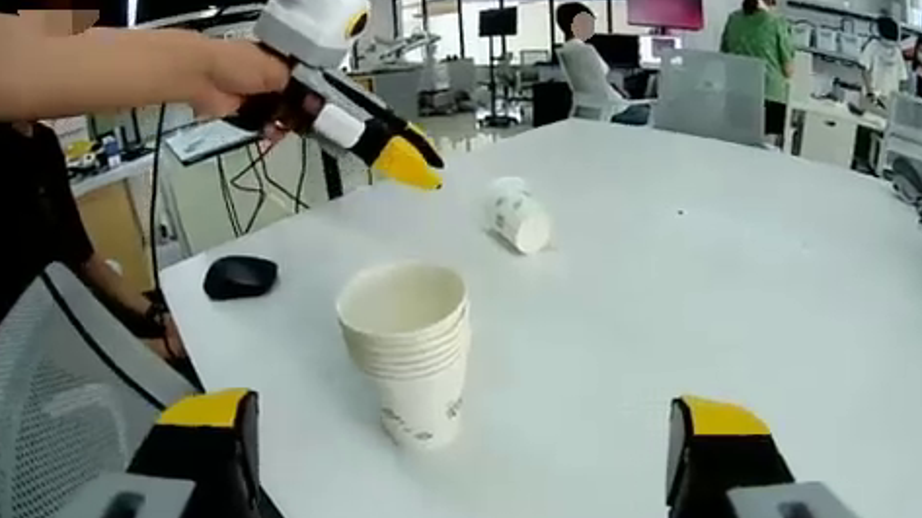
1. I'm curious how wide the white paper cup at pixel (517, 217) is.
63 millimetres
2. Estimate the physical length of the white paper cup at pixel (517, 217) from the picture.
102 millimetres
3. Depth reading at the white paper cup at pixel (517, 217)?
469 millimetres
